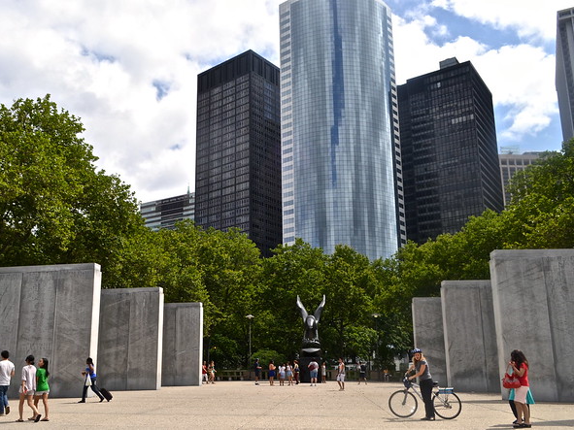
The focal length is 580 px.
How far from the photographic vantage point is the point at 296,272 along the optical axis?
183ft

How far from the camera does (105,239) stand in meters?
30.5

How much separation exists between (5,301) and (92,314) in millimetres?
3312

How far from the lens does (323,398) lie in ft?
70.2

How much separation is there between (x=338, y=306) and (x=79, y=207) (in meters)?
29.4

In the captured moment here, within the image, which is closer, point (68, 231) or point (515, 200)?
point (68, 231)

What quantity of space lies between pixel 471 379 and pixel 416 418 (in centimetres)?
1344

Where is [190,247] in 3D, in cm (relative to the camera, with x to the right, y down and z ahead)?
(-879, 293, 5305)

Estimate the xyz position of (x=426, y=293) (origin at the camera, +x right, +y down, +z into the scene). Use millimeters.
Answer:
(12195, 6861, 50318)

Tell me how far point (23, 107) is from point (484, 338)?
1011 inches

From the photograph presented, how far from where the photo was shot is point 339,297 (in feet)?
178

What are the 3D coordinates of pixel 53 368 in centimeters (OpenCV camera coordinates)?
(-874, 576, 2183)

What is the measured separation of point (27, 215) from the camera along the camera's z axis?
27.0m

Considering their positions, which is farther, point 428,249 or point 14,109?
point 428,249

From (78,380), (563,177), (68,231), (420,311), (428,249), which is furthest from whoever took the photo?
(428,249)

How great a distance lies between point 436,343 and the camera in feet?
102

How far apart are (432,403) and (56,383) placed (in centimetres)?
1485

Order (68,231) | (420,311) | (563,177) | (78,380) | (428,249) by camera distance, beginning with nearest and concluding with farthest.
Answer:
(78,380) < (68,231) < (420,311) < (563,177) < (428,249)

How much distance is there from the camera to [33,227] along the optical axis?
1081 inches

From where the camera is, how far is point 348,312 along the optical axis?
54.4 m

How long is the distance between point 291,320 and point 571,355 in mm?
37516

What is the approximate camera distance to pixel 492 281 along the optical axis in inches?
787
